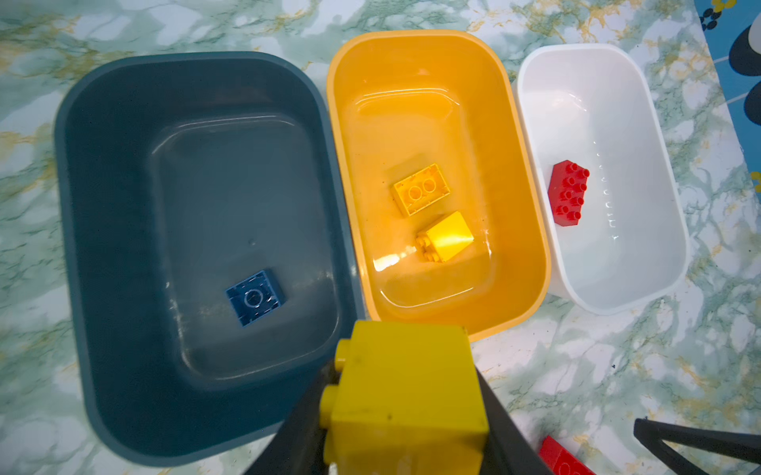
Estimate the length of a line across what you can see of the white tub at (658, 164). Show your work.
True size ~ 24.5 cm
Edges: (579, 44), (627, 308)
Size in pixels = sqrt((627 - 579)**2 + (308 - 44)**2) = 268 px
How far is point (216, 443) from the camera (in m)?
0.164
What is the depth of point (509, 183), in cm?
25.4
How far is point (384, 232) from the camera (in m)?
0.265
